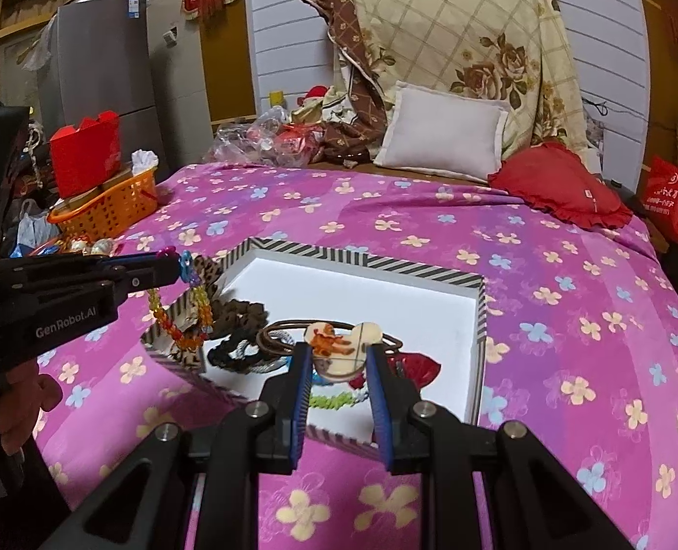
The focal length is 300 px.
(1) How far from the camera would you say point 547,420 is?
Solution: 20.0 cm.
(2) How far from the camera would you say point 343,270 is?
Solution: 39.2 cm.
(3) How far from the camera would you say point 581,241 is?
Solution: 44.6 cm.
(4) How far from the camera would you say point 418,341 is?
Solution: 29.6 cm.
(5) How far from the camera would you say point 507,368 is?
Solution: 25.5 cm.
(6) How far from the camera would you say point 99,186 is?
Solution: 52.4 cm.
